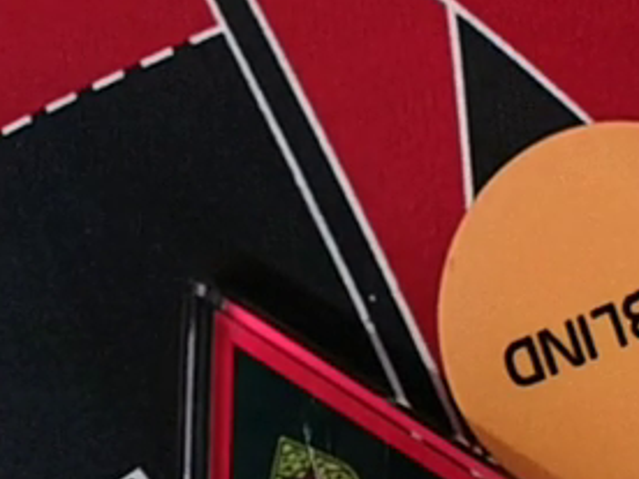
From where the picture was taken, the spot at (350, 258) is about 10.1 centimeters away.
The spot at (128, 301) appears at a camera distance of 10.4 centimeters.
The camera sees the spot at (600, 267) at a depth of 9.6 centimeters.
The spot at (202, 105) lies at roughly 10.4 centimeters from the camera.
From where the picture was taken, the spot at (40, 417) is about 10.4 centimeters away.
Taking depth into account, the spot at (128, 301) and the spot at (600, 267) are 6.2 centimeters apart.
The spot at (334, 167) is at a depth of 10.2 centimeters.
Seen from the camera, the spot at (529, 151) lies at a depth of 9.8 centimeters.
